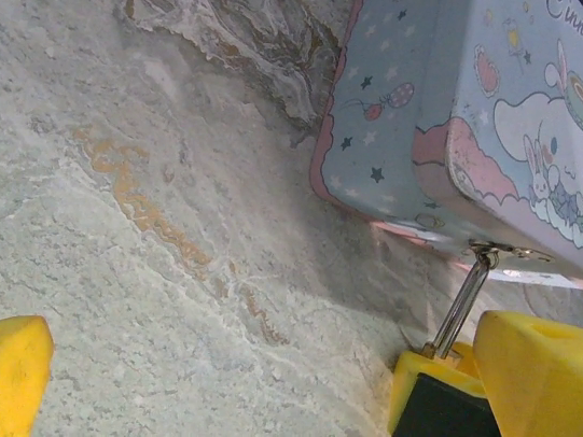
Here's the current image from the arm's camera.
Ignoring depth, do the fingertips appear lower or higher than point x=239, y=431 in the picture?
higher

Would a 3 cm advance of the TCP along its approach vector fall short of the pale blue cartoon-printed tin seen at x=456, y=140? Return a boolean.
true

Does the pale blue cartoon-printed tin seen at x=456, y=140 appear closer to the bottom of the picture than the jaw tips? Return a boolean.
false

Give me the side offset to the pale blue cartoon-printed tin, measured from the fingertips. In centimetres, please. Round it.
7 cm right

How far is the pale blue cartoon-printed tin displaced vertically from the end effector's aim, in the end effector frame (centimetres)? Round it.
2 cm up

